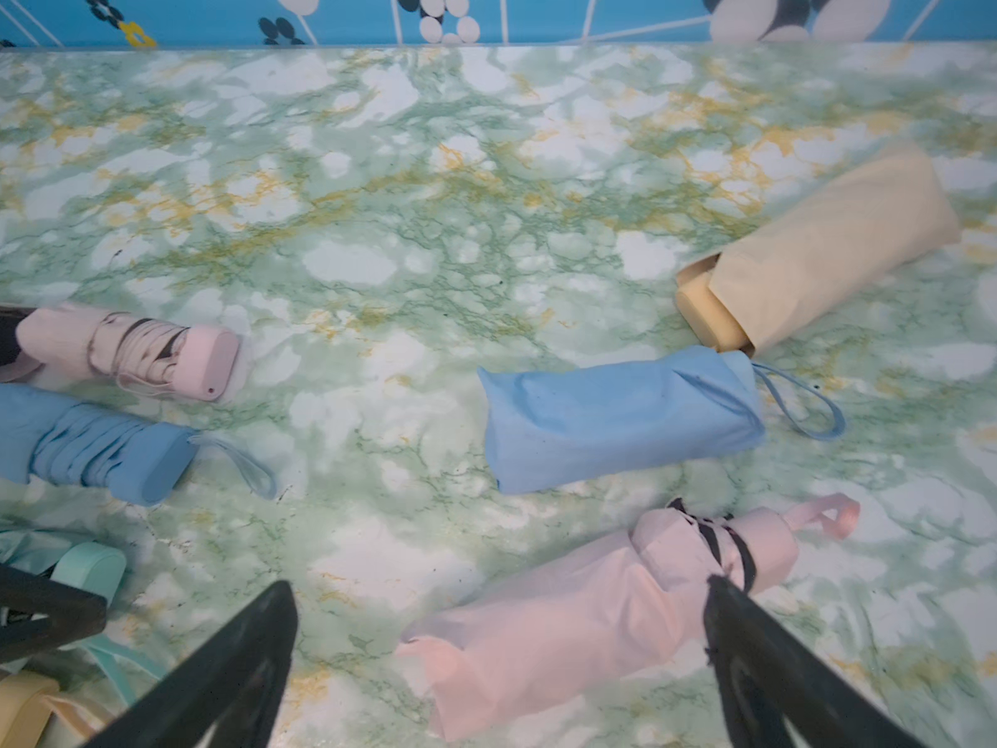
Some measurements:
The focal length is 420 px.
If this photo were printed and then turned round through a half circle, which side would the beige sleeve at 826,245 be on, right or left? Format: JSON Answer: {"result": "left"}
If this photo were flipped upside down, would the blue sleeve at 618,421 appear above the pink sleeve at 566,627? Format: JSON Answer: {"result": "no"}
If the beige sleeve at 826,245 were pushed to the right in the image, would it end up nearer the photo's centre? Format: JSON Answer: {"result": "no"}
